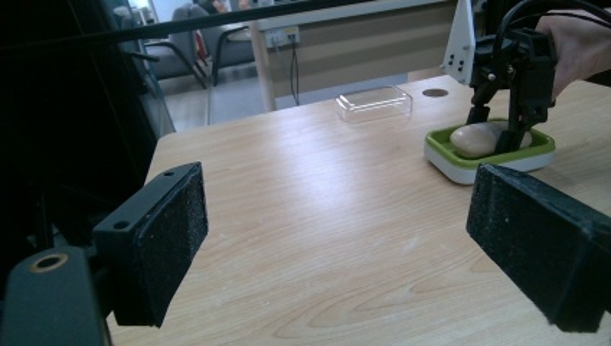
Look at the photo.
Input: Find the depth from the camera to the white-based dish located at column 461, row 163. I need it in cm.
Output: About 35.4 cm.
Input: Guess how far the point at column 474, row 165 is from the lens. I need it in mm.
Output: That's 351 mm.
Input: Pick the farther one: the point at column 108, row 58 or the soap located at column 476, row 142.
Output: That would be the point at column 108, row 58.
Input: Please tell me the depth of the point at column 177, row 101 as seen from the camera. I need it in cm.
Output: 267.1 cm or so.
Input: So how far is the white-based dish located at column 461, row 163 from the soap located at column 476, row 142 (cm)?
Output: Just about 4.0 cm.
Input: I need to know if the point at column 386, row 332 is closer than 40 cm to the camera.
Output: yes
